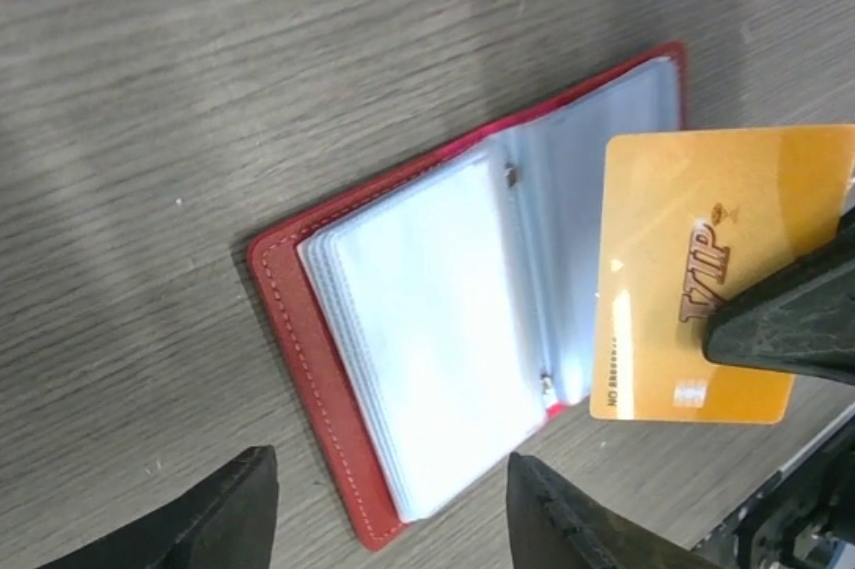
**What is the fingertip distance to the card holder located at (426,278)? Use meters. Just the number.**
0.06

